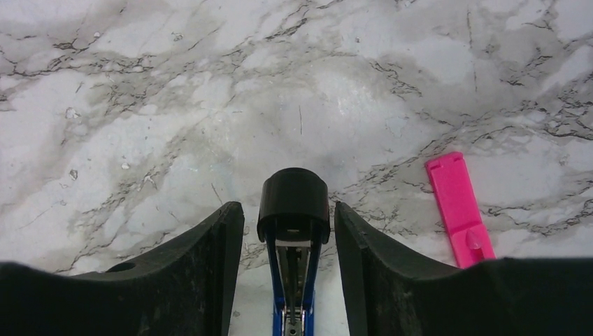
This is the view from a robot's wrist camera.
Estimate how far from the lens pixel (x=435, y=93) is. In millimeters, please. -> 212 millimeters
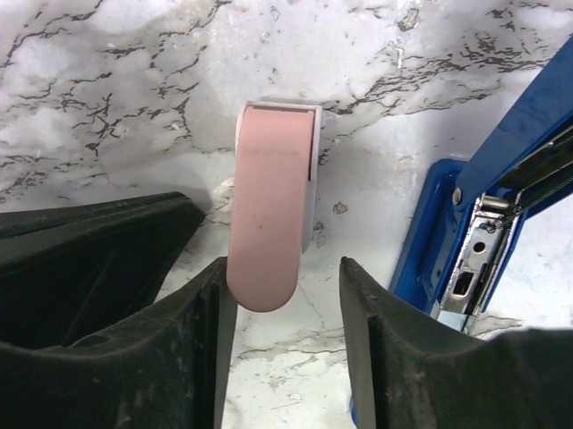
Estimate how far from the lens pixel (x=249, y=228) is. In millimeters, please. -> 119 millimeters
